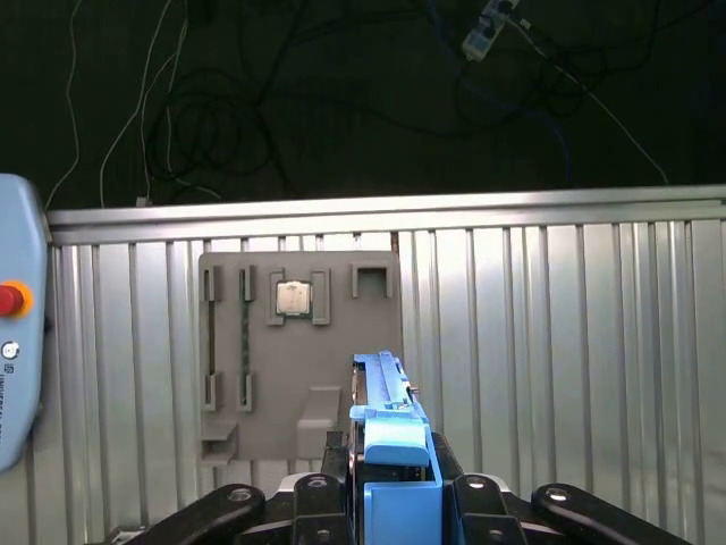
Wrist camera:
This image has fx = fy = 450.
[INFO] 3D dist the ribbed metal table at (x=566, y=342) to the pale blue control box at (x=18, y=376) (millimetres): 561
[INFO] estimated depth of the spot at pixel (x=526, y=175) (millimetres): 1339
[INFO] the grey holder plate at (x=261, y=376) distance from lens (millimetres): 466
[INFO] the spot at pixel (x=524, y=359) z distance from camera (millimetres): 480
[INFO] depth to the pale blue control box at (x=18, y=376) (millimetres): 438
